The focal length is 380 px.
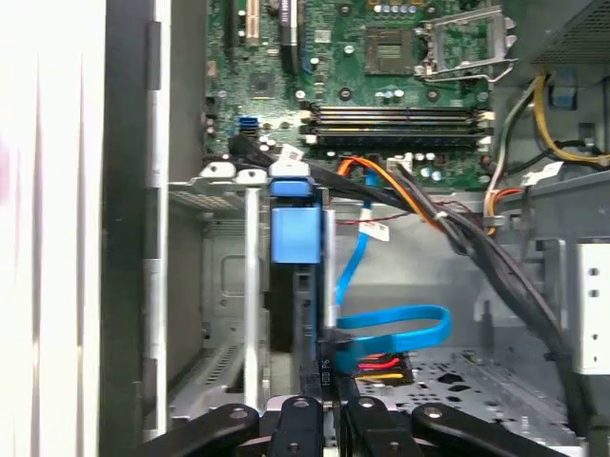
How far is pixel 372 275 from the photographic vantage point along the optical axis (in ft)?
1.107

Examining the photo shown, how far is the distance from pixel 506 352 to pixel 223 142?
0.291 meters

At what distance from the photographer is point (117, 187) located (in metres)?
0.162

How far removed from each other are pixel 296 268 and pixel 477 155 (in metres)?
0.223

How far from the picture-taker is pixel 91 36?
1.127 feet

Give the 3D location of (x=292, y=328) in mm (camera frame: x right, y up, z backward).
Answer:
(-5, -46, -183)

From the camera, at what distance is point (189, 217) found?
289 mm

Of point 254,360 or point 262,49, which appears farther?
point 262,49

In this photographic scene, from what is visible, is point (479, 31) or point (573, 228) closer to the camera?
point (573, 228)

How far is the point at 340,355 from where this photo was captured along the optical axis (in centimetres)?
14.3

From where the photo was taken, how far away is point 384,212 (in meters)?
0.294

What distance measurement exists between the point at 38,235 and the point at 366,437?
35.6cm

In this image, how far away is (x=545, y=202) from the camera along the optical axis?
0.818 ft

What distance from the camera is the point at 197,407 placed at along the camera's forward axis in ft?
0.617

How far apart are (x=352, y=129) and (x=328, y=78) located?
0.166ft

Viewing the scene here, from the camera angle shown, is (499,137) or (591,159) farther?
(499,137)

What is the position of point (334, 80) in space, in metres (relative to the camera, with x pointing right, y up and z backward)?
(0.026, 0.132, -0.324)
